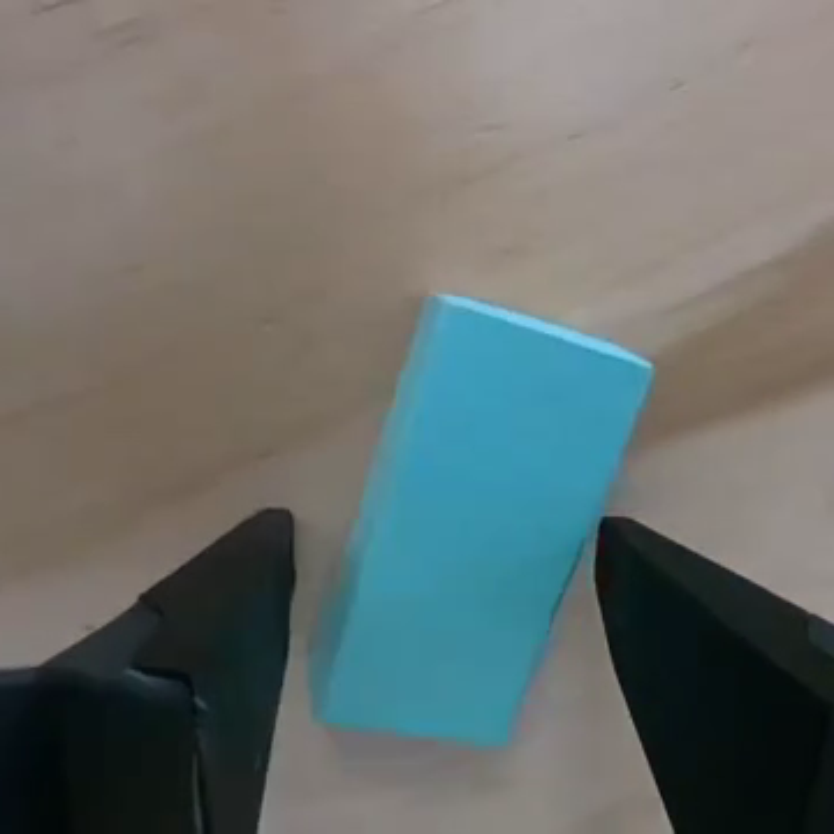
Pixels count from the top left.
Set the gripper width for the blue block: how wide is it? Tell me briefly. Maybe 2.8 cm.
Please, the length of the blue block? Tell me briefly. 5.5 cm, roughly.
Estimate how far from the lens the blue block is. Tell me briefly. Roughly 8.9 cm from the viewpoint.
